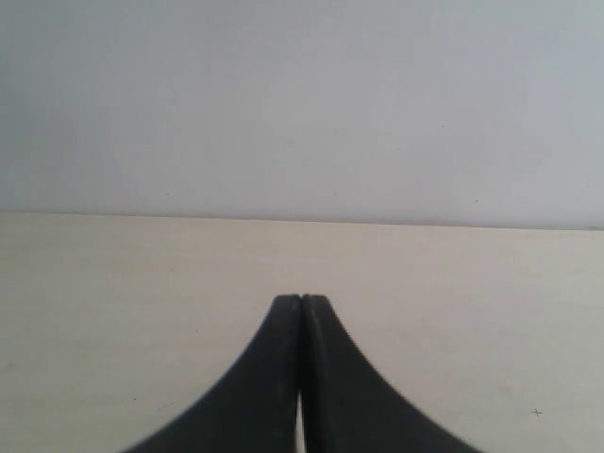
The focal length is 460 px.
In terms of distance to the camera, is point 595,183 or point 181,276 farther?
point 595,183

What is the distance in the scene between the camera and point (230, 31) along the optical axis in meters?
0.59

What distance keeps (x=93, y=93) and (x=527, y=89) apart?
62.1 centimetres

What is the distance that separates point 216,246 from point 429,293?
27.9 centimetres

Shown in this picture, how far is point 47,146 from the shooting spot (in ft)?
2.03

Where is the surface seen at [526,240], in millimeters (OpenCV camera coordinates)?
(370, 57, 767)

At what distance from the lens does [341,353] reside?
0.09m

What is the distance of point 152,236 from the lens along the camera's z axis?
624 mm

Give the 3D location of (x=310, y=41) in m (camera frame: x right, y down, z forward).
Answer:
(0.013, -0.218, 0.619)

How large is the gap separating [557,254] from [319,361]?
2.481 feet

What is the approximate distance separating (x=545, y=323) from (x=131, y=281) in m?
0.48

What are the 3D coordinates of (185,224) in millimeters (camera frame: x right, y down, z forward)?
(-165, 27, 669)

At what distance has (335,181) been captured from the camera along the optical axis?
2.369 ft

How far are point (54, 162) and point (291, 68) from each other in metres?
0.34

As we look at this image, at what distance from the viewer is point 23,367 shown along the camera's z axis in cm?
38.9

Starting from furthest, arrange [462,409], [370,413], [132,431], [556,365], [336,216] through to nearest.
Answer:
[336,216] > [556,365] > [462,409] > [132,431] > [370,413]

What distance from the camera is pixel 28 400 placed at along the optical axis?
358mm

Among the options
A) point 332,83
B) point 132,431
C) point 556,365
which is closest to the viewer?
point 132,431

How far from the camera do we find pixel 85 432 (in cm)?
33.8

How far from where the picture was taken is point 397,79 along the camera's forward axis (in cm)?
66.6

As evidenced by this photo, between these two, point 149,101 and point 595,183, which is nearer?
point 149,101

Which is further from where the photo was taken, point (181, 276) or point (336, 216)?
point (336, 216)

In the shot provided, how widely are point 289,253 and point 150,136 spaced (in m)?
0.25
